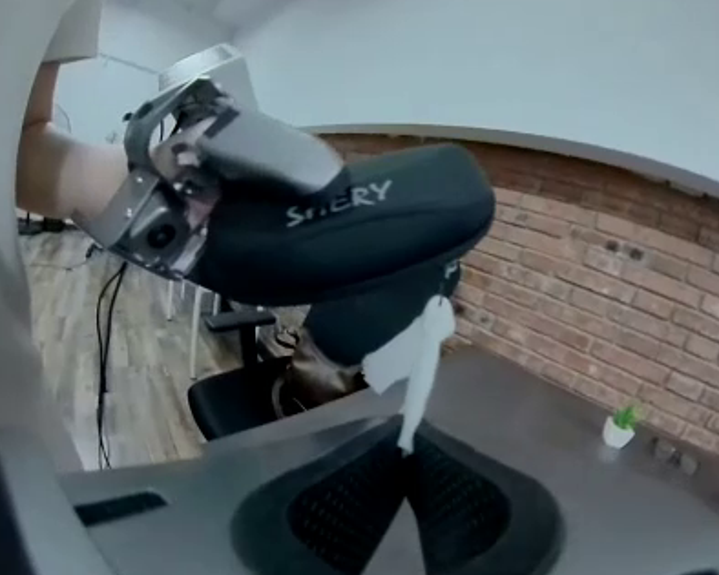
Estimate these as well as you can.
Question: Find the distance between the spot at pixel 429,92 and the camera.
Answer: Approximately 84.0 centimeters.

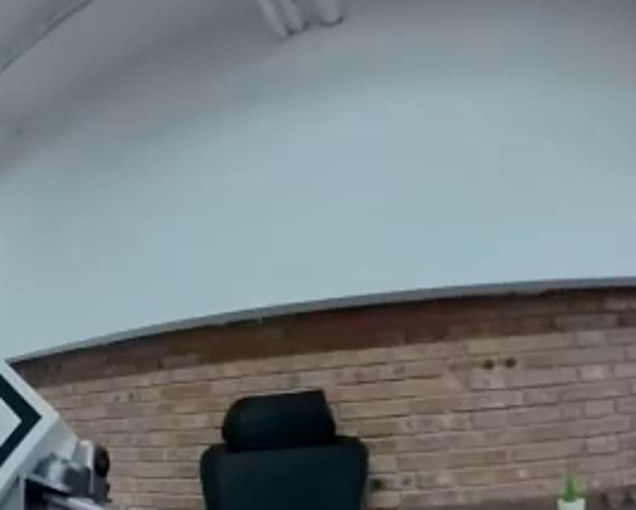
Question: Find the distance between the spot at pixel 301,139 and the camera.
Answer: Approximately 140.6 centimeters.

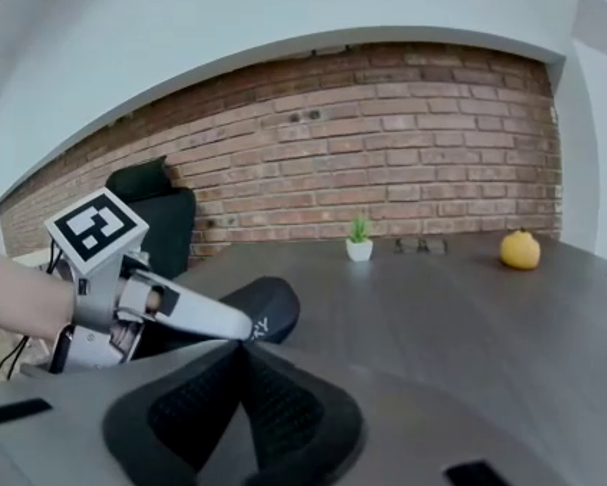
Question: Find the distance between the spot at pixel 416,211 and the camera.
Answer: Approximately 74.6 centimeters.

